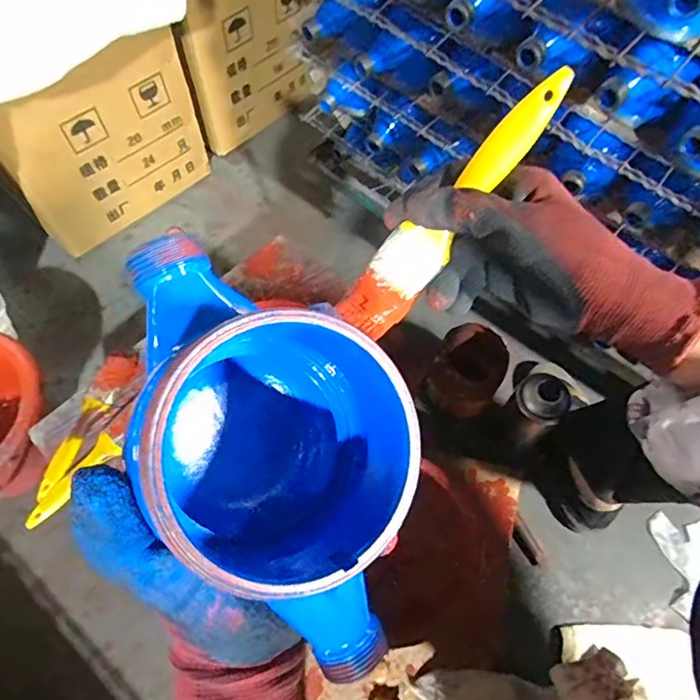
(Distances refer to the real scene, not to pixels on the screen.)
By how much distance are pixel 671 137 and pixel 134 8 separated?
0.56 metres

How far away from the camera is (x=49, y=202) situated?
0.81 metres

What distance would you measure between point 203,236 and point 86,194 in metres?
0.19

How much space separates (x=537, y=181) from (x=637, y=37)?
27.4 centimetres

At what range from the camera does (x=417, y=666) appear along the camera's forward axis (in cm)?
63.7

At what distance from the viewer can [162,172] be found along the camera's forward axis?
3.013 feet

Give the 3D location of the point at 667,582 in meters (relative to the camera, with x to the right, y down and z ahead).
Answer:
(0.416, 0.305, 0.687)

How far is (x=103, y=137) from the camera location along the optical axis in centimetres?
80.1

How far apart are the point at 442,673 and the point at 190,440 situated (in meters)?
0.57

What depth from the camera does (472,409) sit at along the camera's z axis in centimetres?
74.2

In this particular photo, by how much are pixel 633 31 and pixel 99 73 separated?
0.64m

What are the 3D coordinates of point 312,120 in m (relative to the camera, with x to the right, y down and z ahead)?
(-0.053, -0.329, 0.788)

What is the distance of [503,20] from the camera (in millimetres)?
533

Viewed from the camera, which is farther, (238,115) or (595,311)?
(238,115)

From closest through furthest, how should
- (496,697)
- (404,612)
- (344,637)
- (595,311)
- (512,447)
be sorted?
(344,637) < (595,311) < (496,697) < (404,612) < (512,447)

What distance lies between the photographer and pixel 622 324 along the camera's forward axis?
285 mm

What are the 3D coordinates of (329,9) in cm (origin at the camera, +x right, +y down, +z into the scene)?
(-2.3, -38.8, 62.9)

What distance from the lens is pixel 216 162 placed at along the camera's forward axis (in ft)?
3.35

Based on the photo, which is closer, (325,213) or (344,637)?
(344,637)

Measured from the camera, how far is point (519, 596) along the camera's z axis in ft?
2.16

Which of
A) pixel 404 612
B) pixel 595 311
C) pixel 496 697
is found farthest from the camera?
pixel 404 612

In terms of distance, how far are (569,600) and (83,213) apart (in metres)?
0.90

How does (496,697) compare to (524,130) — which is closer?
(524,130)
